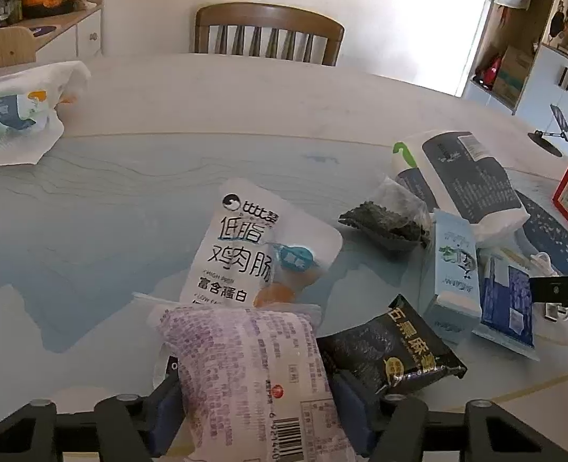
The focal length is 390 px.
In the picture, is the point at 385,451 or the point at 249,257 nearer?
the point at 385,451

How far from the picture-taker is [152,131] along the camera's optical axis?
0.354m

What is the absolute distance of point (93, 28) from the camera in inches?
35.61

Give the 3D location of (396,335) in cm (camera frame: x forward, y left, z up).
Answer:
(17.2, -5.2, -4.7)

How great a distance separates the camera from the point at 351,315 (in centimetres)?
21.9

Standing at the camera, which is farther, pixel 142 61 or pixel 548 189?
pixel 142 61

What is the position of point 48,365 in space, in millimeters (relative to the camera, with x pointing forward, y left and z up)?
(159, 114, -62)

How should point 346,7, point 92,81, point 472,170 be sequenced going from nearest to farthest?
point 472,170 < point 92,81 < point 346,7

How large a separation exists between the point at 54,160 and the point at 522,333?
379mm

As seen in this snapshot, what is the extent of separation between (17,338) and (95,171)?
0.534 ft

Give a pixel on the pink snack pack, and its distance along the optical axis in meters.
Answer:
(259, 386), 0.119 meters

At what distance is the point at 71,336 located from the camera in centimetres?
17.5

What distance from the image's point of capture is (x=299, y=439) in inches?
4.49

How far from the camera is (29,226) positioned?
0.230 metres

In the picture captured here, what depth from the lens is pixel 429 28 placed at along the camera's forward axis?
1.231m

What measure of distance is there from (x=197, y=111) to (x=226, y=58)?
23.5 cm

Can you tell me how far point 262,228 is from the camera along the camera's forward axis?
20.2 cm

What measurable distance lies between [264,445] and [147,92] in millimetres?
428

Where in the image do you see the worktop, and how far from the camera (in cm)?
(53, 249), 21.8 cm
